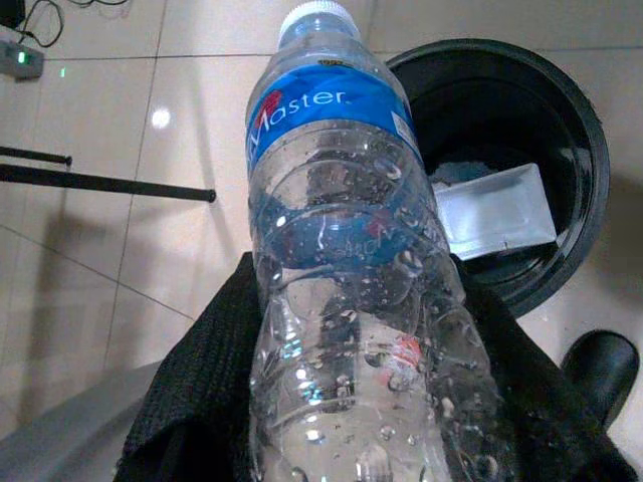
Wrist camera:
Q1. whether the point at (310, 148) is farther from the viewer than the point at (105, 284)
A1. no

Q2. the point at (205, 108) further from lens than the point at (568, 133)
A2. yes

Q3. What's the distance to the point at (352, 58) from the camera position?
A3. 4.9 in or so.

Q4. How far into the scene is the point at (155, 275), counting from the camera?
A4. I'd say 36.4 in.

Q5. i need the depth for the point at (131, 266)
A5. About 38.3 in from the camera.

Q6. How much distance lies between the point at (155, 275) and the point at (352, 58), point to point?
A6. About 35.5 in apart.

